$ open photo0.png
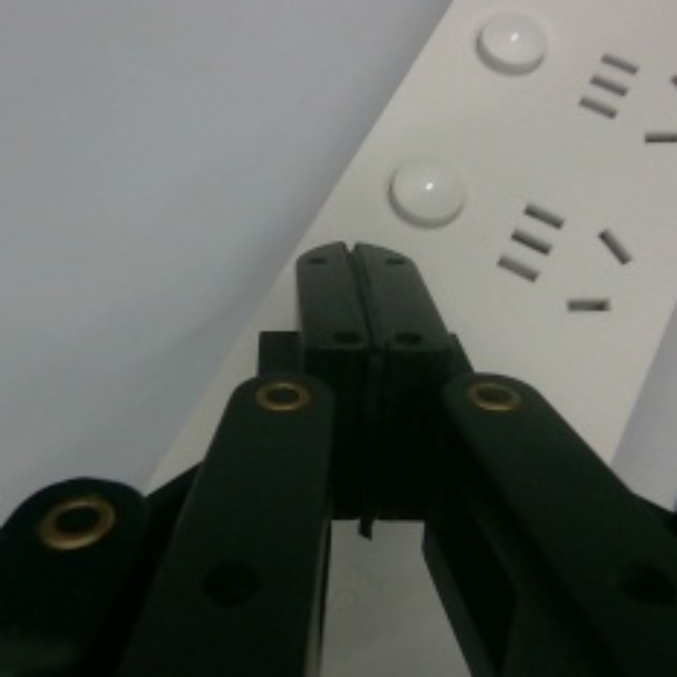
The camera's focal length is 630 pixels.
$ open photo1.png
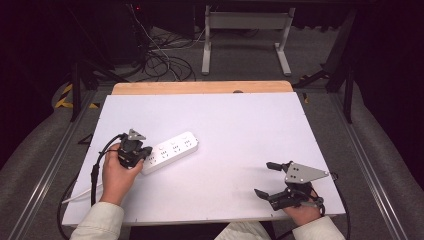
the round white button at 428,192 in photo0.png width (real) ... 0.6 inches
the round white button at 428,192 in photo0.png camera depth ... 4.9 inches
